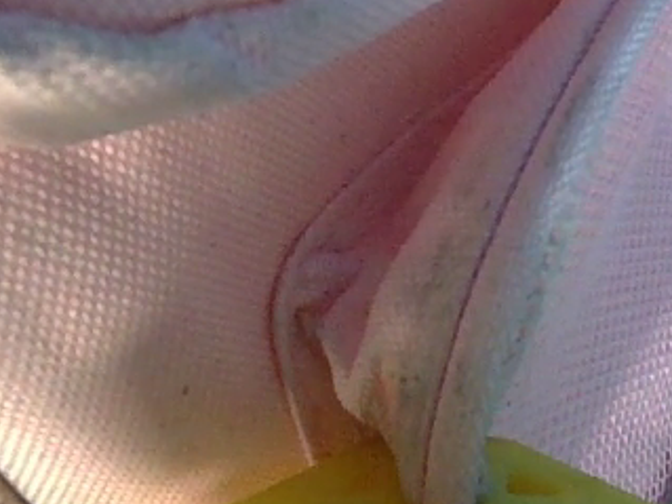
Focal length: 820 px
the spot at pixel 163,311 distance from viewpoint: 7.9 cm
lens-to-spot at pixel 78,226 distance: 7.1 cm
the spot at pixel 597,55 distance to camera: 7.6 cm
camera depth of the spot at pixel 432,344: 7.2 cm
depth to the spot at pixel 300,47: 6.7 cm
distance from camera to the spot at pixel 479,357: 6.9 cm
